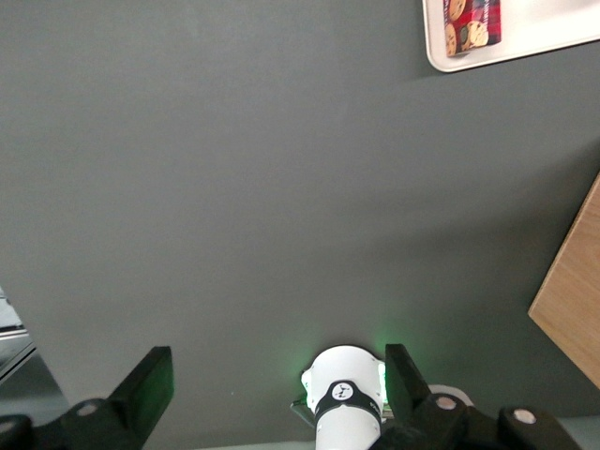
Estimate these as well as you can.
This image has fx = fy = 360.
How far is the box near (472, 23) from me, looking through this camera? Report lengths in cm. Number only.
46.2
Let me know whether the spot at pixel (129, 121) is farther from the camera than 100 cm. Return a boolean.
false
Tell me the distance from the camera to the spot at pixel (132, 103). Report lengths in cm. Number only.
59.1
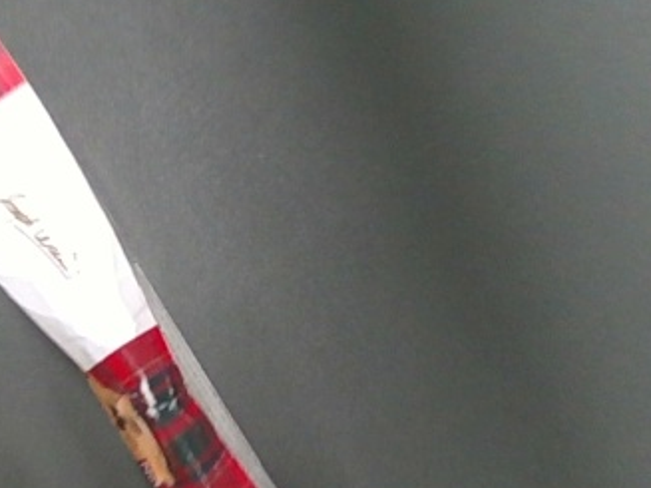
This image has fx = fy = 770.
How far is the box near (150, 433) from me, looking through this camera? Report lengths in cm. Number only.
26.3
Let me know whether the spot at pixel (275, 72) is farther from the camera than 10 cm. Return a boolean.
true
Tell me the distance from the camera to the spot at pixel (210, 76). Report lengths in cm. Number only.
29.3
